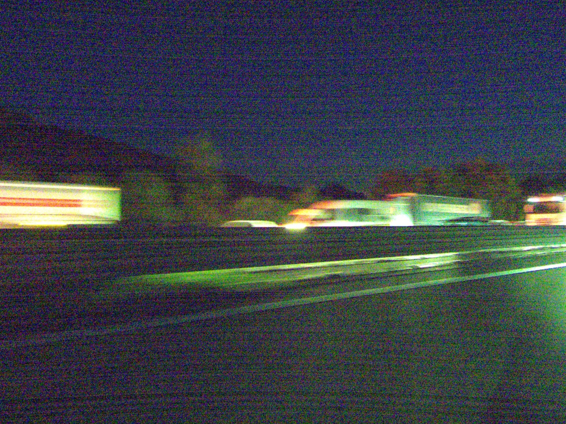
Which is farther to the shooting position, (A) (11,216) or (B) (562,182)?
(B) (562,182)

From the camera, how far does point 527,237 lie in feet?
43.4

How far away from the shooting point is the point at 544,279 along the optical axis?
846cm

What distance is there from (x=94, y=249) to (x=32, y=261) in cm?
82

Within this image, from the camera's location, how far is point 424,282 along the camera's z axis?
7.69 m

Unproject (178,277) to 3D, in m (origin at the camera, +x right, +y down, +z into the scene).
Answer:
(-2.02, 1.21, 6.72)

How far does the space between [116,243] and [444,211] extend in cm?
3622

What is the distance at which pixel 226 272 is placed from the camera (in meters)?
7.14

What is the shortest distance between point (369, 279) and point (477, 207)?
37.5 metres

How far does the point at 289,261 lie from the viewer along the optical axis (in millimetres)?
7509

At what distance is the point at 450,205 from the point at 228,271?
35492 millimetres

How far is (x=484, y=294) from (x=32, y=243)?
7.84 meters

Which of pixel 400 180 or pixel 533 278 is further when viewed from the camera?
pixel 400 180

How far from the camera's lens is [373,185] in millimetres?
48754

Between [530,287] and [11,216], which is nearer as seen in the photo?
[530,287]

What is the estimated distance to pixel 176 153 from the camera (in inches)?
1413

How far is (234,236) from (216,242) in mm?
358

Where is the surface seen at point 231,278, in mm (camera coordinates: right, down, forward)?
(-1031, 1285, 6954)

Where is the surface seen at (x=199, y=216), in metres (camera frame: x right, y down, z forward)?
(-7.67, 0.39, 32.12)

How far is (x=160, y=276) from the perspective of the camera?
5830mm

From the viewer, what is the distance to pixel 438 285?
7.40m

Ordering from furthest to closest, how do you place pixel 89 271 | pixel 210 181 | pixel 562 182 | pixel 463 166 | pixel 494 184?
pixel 562 182
pixel 463 166
pixel 494 184
pixel 210 181
pixel 89 271

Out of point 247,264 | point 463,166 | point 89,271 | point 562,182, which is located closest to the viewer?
point 89,271
